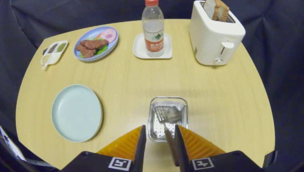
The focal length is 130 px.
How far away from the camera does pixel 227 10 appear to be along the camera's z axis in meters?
0.235

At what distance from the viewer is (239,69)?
363mm

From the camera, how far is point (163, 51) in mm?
408

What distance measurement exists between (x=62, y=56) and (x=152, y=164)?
0.609 meters

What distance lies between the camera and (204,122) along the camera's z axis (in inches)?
12.05

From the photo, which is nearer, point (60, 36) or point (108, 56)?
point (108, 56)

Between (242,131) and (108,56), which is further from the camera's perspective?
(108,56)

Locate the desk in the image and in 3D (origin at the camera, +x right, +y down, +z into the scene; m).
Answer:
(127, 86), at (-0.077, 0.002, 0.385)

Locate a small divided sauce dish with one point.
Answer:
[54, 53]

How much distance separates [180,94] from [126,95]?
160 mm

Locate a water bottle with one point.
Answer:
[153,26]

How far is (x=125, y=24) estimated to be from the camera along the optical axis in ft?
1.770

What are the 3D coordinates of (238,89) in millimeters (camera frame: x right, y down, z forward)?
(276, 19, 334)

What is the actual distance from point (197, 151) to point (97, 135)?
319mm

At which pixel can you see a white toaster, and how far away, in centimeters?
(216, 35), 24.9 centimeters

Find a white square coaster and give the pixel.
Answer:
(142,49)

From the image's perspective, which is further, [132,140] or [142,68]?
[142,68]

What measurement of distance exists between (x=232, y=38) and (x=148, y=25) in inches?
8.62

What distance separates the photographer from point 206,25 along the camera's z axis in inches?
9.87

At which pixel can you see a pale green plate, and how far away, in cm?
(76, 112), 34.3 cm

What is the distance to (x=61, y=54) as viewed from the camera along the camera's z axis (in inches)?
18.69

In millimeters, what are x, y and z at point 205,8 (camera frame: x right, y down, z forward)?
(173, -291, 308)

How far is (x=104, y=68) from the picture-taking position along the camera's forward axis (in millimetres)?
423
